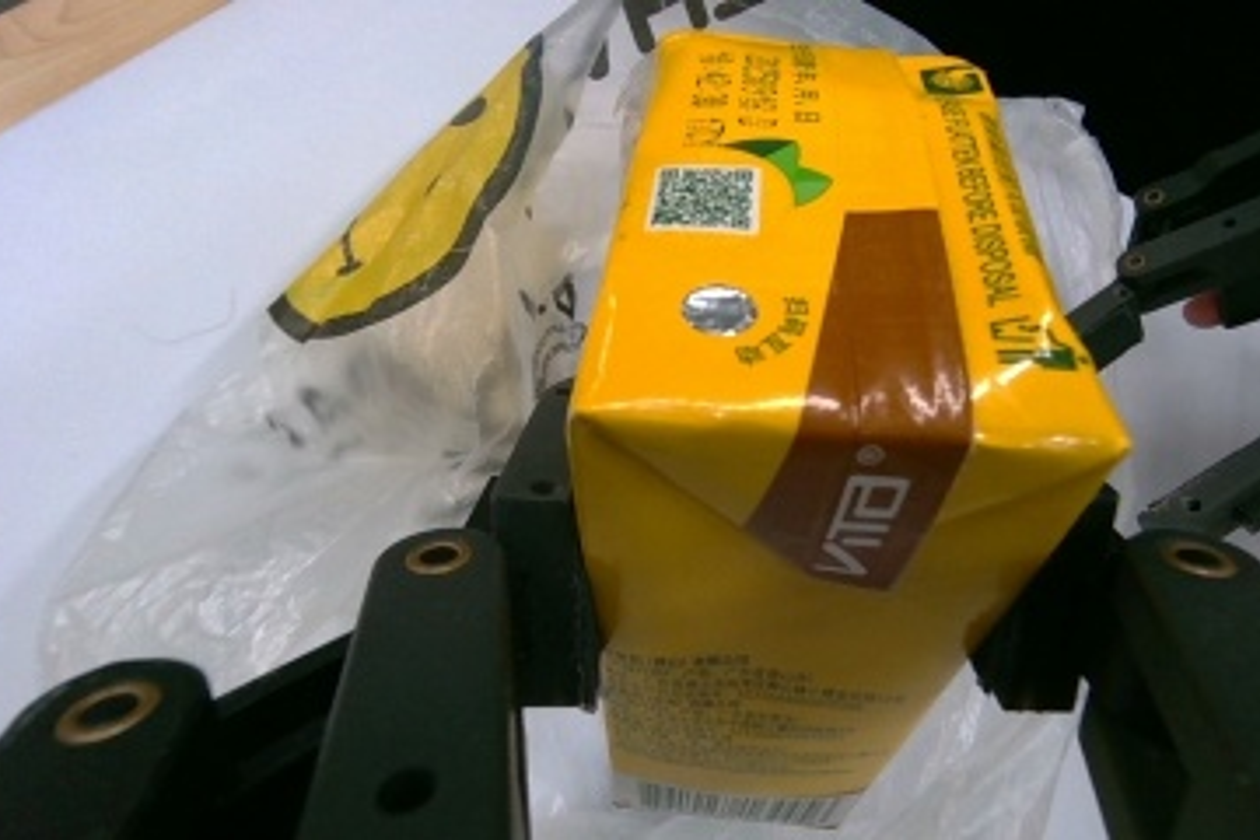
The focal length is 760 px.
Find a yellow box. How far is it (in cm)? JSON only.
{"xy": [852, 439], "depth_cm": 6.0}
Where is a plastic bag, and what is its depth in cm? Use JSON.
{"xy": [337, 453], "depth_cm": 18.3}
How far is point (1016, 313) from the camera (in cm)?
6.8
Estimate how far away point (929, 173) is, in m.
0.082
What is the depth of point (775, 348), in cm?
6.4
